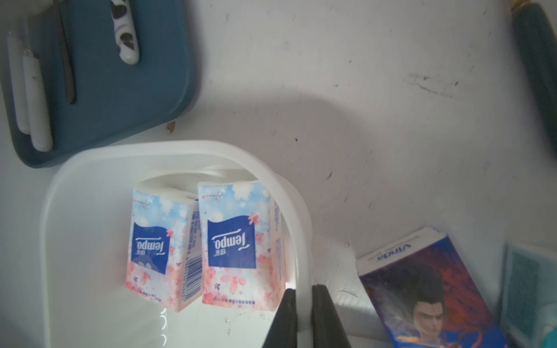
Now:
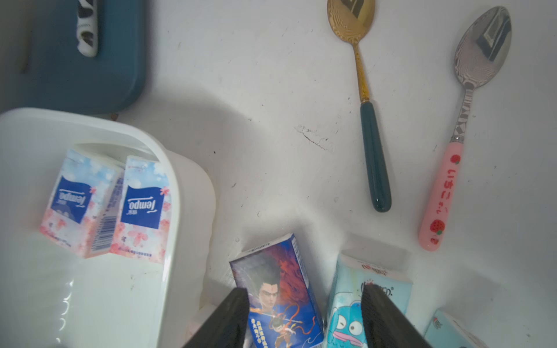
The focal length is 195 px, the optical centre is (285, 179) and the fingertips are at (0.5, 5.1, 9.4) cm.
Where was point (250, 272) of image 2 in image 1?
[395, 289]
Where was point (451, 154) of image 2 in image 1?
out of view
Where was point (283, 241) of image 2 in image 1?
[438, 241]
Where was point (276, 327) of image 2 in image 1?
out of view
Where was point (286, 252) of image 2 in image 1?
[447, 256]
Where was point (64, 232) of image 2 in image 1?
[150, 286]
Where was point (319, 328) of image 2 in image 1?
out of view
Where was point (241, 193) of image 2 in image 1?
[341, 185]
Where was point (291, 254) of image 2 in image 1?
[455, 258]
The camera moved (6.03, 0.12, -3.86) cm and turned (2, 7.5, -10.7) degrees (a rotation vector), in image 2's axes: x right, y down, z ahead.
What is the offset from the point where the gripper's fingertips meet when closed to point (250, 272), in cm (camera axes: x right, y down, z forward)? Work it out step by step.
In image 1: (395, 289)
Lens distortion: small
Without the rotation = (395, 289) rotated by (-2, -7.5, 10.7) degrees = (344, 307)
Parallax in x = 344 − 250 = 94 px
Pixels from centre = 344 − 285 = 59 px
Depth = (focal length × move right − pixels from centre × move ahead) / parallax = (195 × 6.03 − 59 × (-3.86)) / 94 = (1175.85 − (-227.74)) / 94 = 1403.59 / 94 = 14.9 cm
Right of the camera ≈ -2.7 cm
Down from the camera ≈ 6.7 cm
Offset = (right, down, depth) − fingertips = (-2.7, 6.7, 14.9) − (0.5, 5.1, 9.4) = (-3.2, 1.6, 5.5) cm
Would the fingertips close on that exact spot? no
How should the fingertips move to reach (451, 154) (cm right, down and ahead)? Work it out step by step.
In image 1: out of view, so can't triangulate
Estimated depth ≈ 15.3 cm
Right of the camera = (x − centre x) × depth / focal length = (451 − 285) × 15.3 / 195 = 13.0 cm
Down from the camera = (y − centre y) × depth / focal length = (154 − 179) × 15.3 / 195 = -2.0 cm
Offset = (right, down, depth) − fingertips = (13.0, -2.0, 15.3) − (0.5, 5.1, 9.4) = (12.5, -7.1, 5.9) cm
Would the fingertips close on that exact spot? no
